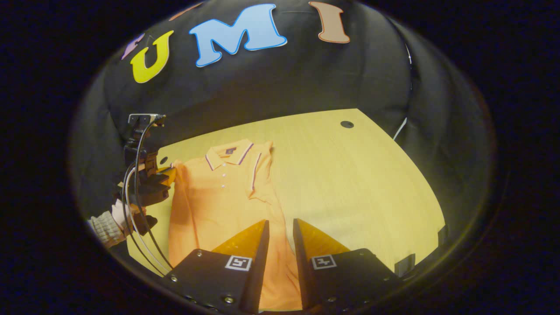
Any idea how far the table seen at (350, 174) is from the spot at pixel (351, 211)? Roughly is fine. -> 12 centimeters
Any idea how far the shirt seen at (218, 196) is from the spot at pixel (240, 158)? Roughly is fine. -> 16 centimeters
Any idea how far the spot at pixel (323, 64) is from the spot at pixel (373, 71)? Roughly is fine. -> 23 centimeters
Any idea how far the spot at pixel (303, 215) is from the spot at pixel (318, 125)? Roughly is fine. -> 40 centimeters
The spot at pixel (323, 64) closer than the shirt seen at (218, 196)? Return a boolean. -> false
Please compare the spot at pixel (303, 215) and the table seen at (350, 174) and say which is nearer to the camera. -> the spot at pixel (303, 215)
